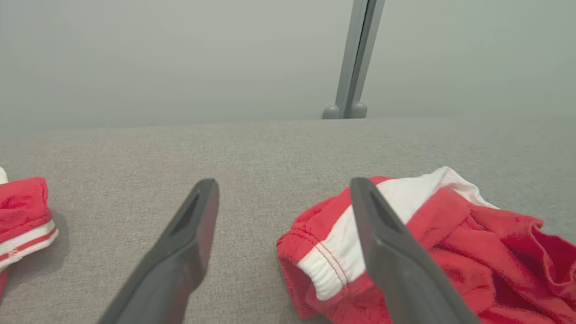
(1) How far away does pixel (9,35) sit from the point where this was shot, in centimeters? Digits only.
Solution: 55.0
(2) Need depth of pixel (114,123) from the camera. (in centimeters) Digits only.
Solution: 68.2
(3) which is nearer, pixel (259,128) or pixel (292,96)
Solution: pixel (259,128)
(4) From where this photo was taken, how far away is pixel (145,7), in centimeters? Digits only.
Solution: 57.1
(5) depth of pixel (266,103)
(in centimeters) Digits only.
Solution: 73.1
(6) Determine whether pixel (183,38) is located at a distance greater than 100 cm from the camera.
Solution: no
(7) Please estimate how far pixel (145,7) lies from pixel (9,35). (in centimeters) Digits only.
Solution: 22.9
